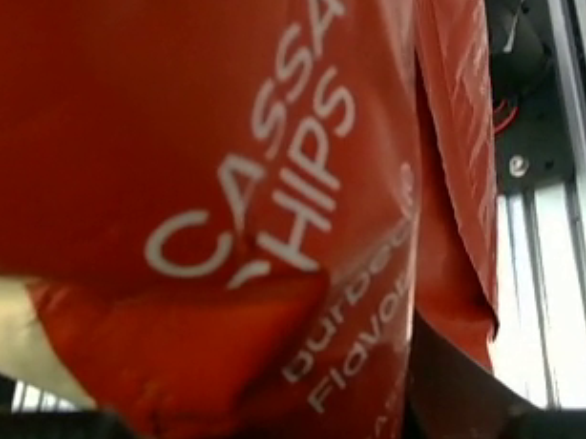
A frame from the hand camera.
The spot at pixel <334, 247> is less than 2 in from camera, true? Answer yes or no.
no

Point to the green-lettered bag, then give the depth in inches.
I can't answer that: there isn't a green-lettered bag in the photo.

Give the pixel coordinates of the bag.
<199, 90>

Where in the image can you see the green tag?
I can't see the green tag here.

